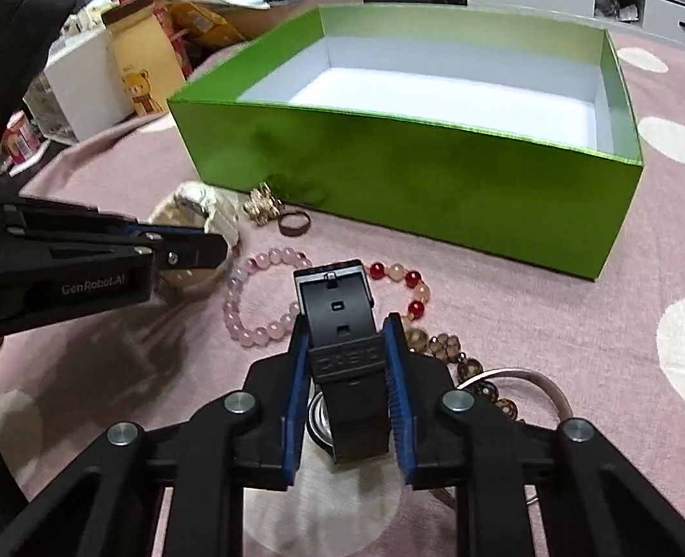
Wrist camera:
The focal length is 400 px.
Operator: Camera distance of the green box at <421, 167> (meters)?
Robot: 0.176 m.
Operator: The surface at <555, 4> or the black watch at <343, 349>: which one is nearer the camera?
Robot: The black watch at <343, 349>.
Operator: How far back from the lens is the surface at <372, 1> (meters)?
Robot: 1.474 m.
